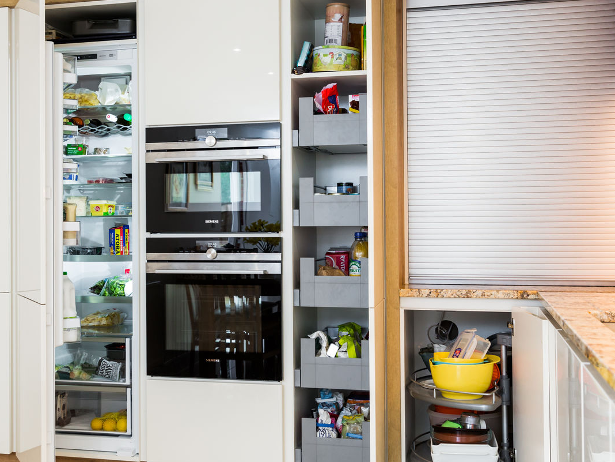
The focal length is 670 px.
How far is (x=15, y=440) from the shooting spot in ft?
10.0

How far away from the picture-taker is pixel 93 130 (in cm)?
312

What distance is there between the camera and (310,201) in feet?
9.20

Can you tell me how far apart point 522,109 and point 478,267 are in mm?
702

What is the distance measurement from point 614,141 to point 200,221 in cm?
176

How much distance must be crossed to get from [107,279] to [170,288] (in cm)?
47

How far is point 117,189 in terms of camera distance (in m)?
3.17

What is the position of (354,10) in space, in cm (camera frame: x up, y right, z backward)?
(105, 22, -321)

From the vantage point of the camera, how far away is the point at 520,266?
294 centimetres

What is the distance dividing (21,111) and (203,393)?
4.66 feet

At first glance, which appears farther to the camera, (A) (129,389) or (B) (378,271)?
(A) (129,389)

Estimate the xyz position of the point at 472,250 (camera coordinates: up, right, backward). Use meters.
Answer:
(-0.08, 0.71, -2.97)

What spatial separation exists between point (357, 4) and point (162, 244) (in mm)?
1417

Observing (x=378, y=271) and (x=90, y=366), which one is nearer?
(x=378, y=271)

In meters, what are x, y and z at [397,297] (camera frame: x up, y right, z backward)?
(-0.27, 0.37, -2.80)

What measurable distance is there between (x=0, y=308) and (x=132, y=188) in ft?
2.73

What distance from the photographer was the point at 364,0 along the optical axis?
3021mm

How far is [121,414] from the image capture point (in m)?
3.12

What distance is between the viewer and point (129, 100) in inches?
121

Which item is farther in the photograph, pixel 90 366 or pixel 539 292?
pixel 90 366

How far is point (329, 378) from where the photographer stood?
111 inches
